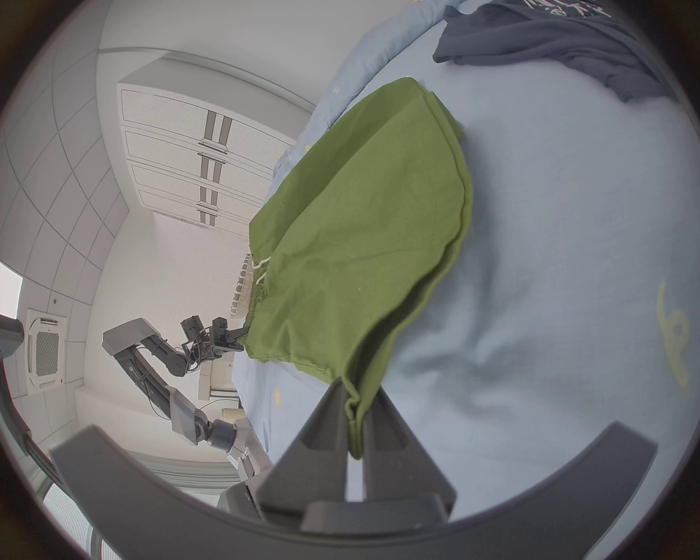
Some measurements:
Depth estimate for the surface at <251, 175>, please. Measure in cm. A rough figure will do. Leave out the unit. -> 132
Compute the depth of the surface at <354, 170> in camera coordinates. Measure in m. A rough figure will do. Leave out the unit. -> 0.15
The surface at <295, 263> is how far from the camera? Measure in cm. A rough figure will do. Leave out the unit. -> 28
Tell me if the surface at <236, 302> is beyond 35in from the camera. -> nope
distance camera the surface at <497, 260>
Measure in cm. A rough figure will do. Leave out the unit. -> 9
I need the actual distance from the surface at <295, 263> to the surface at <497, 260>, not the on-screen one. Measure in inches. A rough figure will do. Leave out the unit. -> 10
